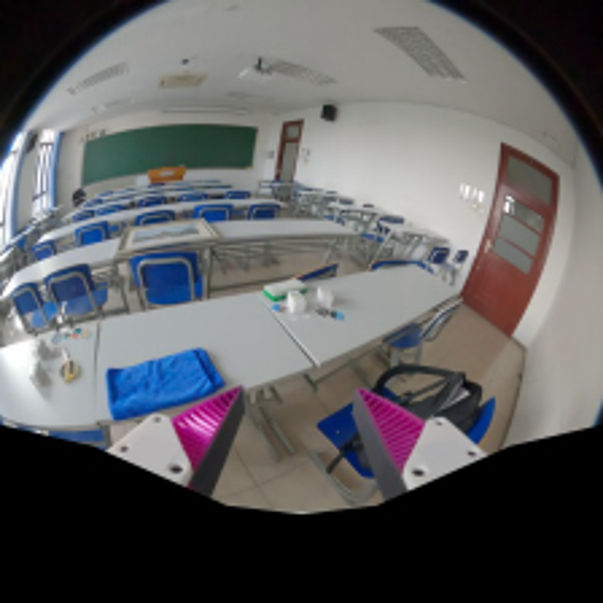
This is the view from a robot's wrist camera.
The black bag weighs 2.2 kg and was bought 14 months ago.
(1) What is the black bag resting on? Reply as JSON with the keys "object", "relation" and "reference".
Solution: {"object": "black bag", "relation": "on", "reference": "blue chair"}
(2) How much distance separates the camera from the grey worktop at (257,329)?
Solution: About 70.8 centimeters
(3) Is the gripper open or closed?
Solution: It is open.
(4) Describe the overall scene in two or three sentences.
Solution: This is a classroom with rows of pale grey tables and blue chairs facing a green chalkboard at the front. Windows line the left side, and there is a reddish-brown door on the right. The nearest tables hold a few small items, and the gripper's two magenta-lined fingers are visible at the bottom.
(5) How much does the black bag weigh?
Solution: 2.2 kg
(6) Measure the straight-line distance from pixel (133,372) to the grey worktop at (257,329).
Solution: About 39.3 centimeters
